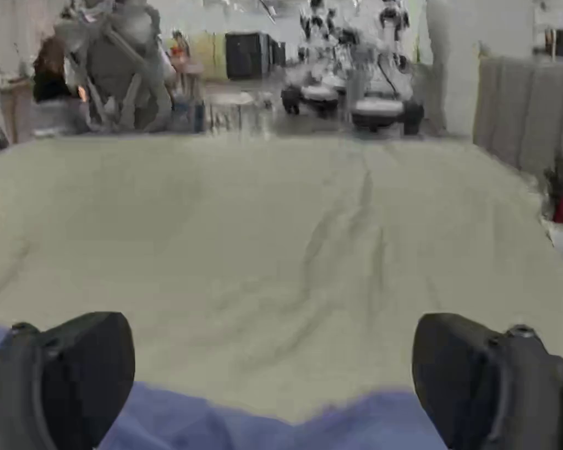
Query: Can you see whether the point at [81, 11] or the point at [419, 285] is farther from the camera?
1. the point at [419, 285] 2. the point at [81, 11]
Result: 2.
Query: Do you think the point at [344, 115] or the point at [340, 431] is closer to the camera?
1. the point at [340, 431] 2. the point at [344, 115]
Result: 1.
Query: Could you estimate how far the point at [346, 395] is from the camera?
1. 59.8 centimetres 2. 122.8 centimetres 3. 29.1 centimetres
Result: 3.
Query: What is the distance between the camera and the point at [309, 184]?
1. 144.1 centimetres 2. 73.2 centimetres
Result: 2.
